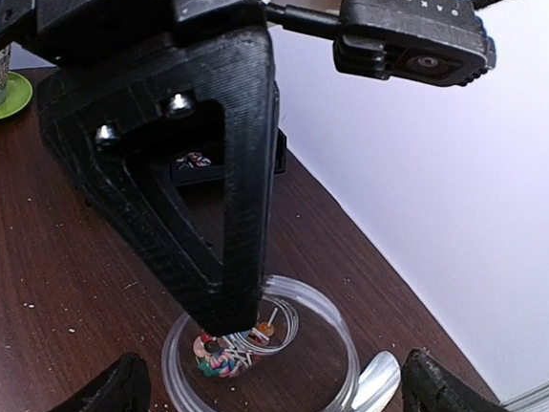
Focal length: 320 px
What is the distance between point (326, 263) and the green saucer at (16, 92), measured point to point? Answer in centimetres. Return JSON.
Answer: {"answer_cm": 60.7}
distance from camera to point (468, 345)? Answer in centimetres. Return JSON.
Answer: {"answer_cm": 56.6}
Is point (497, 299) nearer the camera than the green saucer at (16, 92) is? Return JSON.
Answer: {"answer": false}
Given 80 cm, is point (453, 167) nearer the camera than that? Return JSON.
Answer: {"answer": true}
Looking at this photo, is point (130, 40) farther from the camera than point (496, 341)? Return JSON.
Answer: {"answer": false}
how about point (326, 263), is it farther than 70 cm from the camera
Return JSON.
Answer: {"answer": false}
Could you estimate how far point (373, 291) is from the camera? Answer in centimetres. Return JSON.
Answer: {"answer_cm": 54.5}
